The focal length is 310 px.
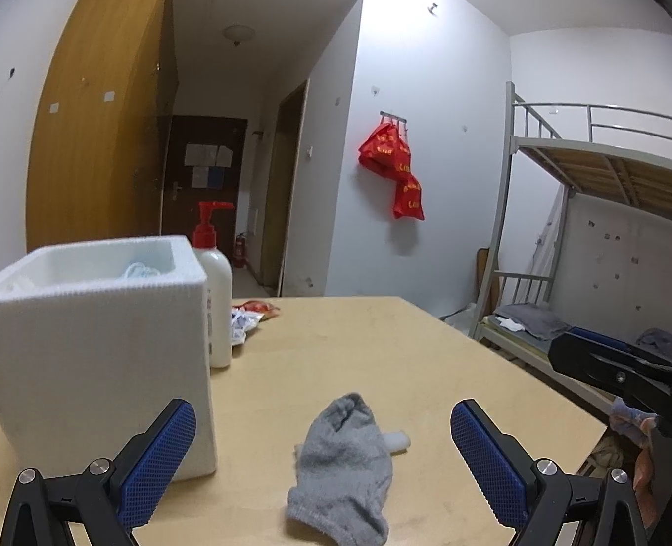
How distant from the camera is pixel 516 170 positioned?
2181 mm

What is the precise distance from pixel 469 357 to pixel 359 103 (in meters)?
1.639

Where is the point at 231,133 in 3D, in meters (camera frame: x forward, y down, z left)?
(3.669, -1.940, 1.376)

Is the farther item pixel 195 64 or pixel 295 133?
pixel 195 64

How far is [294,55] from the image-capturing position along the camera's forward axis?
2571 millimetres

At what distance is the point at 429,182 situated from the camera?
1.982 m

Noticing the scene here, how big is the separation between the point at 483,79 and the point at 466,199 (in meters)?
1.131

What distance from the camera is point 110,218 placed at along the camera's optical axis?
1.303 meters

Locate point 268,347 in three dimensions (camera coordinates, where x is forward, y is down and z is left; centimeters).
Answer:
(42.1, 10.7, 9.6)

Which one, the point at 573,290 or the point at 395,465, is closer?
the point at 395,465

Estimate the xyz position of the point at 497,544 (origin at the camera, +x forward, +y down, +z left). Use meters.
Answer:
(0.138, 0.201, -0.131)

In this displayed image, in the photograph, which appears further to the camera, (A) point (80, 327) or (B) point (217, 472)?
(B) point (217, 472)

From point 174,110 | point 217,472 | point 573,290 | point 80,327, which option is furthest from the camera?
point 174,110

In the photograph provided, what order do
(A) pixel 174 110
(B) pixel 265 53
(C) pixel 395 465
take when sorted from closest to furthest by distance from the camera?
1. (C) pixel 395 465
2. (B) pixel 265 53
3. (A) pixel 174 110

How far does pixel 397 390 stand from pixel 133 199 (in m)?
2.279

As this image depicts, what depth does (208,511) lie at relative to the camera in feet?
0.503

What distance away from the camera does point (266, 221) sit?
310.8cm

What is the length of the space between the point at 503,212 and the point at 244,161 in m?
3.431

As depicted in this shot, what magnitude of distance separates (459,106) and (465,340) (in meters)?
2.105

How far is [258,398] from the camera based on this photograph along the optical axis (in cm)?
30.4

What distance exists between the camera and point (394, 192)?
6.152 feet

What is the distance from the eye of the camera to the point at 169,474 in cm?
7.2

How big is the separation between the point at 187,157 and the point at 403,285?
323.9 cm
